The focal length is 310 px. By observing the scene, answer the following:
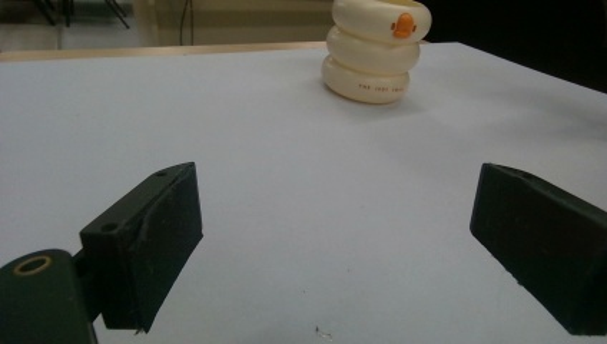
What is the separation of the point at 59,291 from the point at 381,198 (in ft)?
0.625

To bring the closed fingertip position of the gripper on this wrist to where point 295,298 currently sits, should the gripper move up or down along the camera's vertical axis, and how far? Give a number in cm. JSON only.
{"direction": "down", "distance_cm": 5.2}

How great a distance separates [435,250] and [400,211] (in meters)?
0.034

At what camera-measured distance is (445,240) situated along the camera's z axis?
193 millimetres

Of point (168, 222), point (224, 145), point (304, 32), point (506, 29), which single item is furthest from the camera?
point (304, 32)

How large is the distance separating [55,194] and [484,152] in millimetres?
336

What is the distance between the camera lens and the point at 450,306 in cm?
15.5

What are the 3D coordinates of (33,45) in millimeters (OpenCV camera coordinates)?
(-1904, -895, 2177)

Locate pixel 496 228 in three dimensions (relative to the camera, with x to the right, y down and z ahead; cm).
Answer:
(5.7, 1.7, 9.1)

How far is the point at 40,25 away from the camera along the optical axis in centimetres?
252.1

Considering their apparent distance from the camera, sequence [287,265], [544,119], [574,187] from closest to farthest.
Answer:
[287,265] → [574,187] → [544,119]

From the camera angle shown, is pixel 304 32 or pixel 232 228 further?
pixel 304 32

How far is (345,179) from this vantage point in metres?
0.228

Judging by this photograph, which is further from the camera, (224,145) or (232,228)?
(224,145)

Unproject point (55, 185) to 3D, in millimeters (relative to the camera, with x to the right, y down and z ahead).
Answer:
(-147, 8, 182)

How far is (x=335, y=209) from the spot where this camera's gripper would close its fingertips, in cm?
8.9

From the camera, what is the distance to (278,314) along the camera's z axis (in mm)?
139

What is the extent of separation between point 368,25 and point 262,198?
20.3 cm

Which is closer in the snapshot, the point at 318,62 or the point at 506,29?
the point at 318,62

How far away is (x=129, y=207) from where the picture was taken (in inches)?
2.66

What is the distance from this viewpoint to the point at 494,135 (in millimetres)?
327

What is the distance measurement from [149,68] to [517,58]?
1330mm

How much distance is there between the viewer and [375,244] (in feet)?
0.595

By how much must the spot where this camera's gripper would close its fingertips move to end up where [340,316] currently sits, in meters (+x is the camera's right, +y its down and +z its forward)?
(0.007, 0.059, 0.029)

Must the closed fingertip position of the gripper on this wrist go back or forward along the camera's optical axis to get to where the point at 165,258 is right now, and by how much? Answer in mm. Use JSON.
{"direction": "back", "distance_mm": 39}

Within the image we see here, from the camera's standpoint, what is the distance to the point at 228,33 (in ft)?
5.118

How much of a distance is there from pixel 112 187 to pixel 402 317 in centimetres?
17.9
